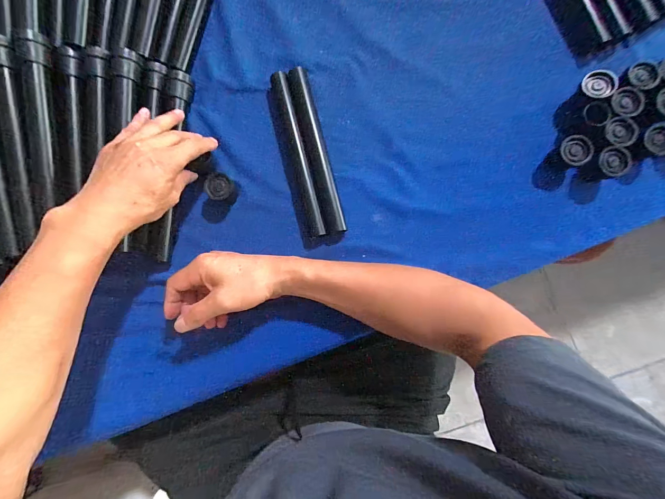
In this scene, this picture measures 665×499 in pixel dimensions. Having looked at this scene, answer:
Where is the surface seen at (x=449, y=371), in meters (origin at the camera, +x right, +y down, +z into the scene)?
(0.188, 0.196, 0.480)

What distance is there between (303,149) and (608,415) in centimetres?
37.5

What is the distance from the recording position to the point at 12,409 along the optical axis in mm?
223

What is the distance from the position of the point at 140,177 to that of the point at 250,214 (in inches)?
5.42

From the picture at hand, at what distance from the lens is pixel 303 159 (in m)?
0.382

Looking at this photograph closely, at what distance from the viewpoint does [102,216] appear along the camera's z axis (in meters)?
0.279

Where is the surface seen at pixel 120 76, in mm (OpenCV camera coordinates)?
(-260, -211, 366)

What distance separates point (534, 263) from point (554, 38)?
0.977ft

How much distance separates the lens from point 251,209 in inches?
16.01

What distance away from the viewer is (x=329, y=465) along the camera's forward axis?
0.987 ft

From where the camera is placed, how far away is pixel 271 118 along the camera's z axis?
40.8 centimetres

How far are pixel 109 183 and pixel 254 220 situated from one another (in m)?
0.162

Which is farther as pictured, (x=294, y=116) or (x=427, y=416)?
(x=427, y=416)

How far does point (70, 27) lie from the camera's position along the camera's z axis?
1.191 feet

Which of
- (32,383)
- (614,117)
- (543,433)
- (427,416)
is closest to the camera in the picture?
(543,433)

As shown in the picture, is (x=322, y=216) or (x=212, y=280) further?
(x=322, y=216)

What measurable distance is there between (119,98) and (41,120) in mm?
86

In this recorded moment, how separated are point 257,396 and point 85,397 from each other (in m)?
0.225

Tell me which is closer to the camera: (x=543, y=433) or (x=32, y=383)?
(x=543, y=433)

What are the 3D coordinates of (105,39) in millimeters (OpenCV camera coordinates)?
(-289, -267, 380)

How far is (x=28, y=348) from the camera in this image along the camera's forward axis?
235mm

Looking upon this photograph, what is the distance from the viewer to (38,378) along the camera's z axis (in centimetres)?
23.9

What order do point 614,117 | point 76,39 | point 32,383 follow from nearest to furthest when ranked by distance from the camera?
point 32,383 < point 614,117 < point 76,39
